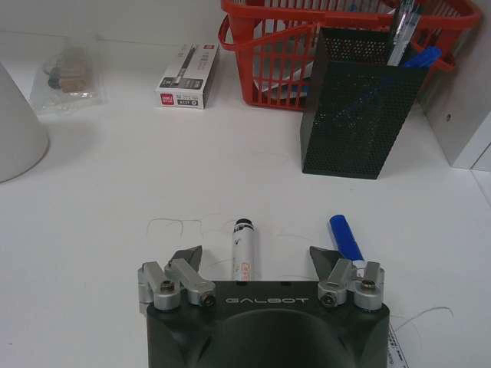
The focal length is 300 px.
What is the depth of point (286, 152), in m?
0.31
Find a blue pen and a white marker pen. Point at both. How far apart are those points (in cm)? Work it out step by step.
Blue pen: pixel (345, 238), depth ~ 22.3 cm
White marker pen: pixel (243, 251), depth ~ 21.3 cm
Difference in the image plane ~ 7.6 cm
Depth difference = 22.3 - 21.3 = 1.0 cm
Total distance = sqrt(difference in the image plane**2 + depth difference**2) = sqrt(7.6**2 + 1.0**2) = 7.7 cm
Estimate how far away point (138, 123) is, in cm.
34.2
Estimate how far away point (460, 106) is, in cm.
29.7
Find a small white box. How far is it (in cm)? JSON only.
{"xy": [188, 77], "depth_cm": 37.4}
